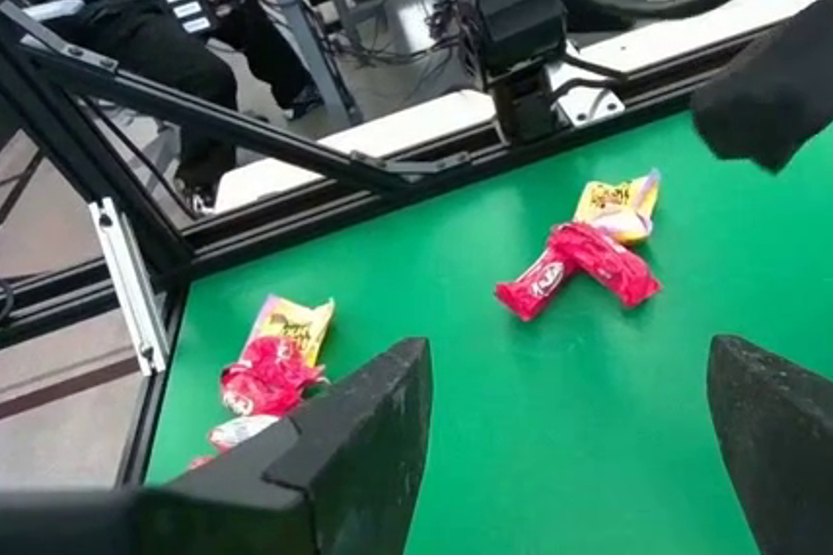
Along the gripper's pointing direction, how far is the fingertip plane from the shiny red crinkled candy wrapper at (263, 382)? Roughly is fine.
About 29 centimeters.
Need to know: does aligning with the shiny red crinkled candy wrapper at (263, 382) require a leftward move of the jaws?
Yes.
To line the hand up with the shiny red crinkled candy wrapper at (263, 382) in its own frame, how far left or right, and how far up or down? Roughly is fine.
Left 18 centimeters; down 18 centimeters.
